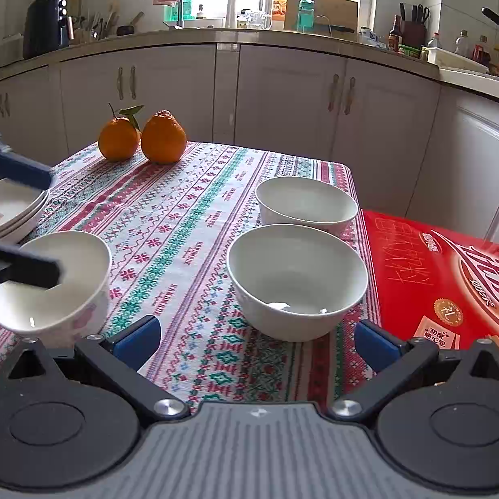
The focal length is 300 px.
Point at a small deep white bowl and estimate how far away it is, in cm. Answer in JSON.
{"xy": [308, 202], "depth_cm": 35.8}
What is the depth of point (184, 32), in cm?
85.0
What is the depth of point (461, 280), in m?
0.324
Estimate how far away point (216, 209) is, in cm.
38.6
